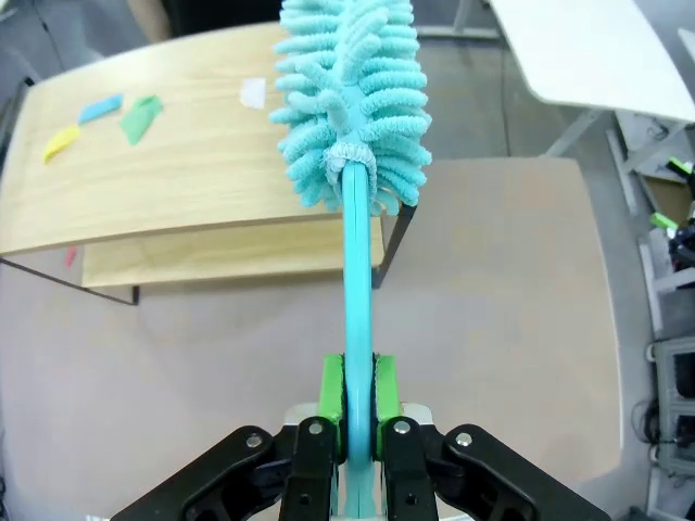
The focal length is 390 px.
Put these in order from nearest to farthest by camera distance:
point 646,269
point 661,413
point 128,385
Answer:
point 128,385 < point 661,413 < point 646,269

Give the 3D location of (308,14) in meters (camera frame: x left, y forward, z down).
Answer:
(0.019, 0.145, -0.109)

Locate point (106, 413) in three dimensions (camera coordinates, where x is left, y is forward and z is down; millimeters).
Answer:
(420, 549, 249)

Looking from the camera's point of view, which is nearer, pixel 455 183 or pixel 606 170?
pixel 455 183

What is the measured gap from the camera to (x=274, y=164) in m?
0.282

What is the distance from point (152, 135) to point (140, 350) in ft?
1.383

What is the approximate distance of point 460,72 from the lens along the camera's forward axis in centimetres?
173.3

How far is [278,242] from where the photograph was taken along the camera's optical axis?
454 mm

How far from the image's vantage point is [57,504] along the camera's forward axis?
498mm

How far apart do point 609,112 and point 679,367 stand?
141.6cm

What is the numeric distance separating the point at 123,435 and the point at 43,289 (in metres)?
0.322

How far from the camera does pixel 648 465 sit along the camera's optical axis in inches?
53.95

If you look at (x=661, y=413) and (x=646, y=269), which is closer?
(x=661, y=413)

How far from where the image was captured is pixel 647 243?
63.47 inches

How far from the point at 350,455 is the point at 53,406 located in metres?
0.722

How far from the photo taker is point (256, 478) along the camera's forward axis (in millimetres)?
93

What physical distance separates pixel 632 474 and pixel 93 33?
13.017 feet

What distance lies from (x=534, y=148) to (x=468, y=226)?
130.1 cm

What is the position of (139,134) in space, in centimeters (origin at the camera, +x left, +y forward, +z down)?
(18.1, 28.7, -11.3)

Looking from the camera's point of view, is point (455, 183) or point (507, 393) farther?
point (455, 183)

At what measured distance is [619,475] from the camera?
1365mm

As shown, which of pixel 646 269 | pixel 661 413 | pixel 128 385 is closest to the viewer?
pixel 128 385

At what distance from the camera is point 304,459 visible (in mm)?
90
